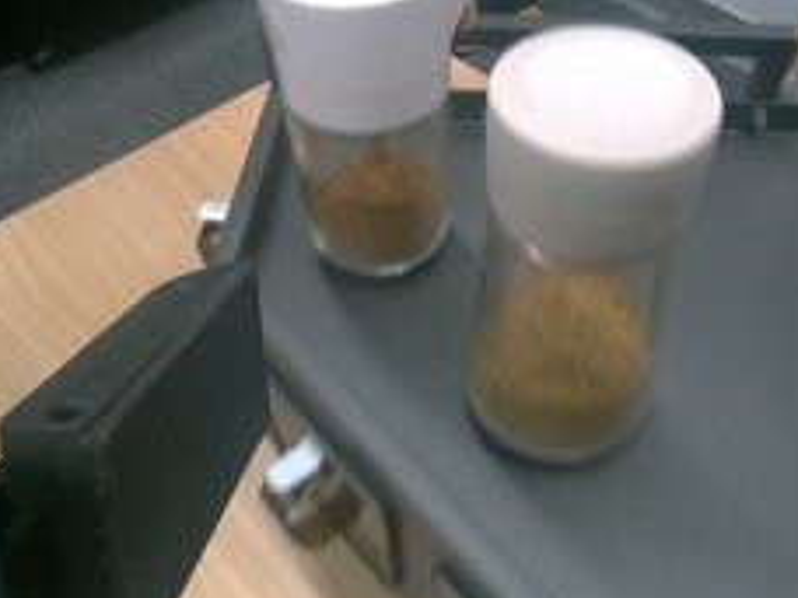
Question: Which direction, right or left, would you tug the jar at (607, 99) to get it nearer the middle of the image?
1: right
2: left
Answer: 2: left

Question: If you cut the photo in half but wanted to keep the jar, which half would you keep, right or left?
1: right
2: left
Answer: 1: right

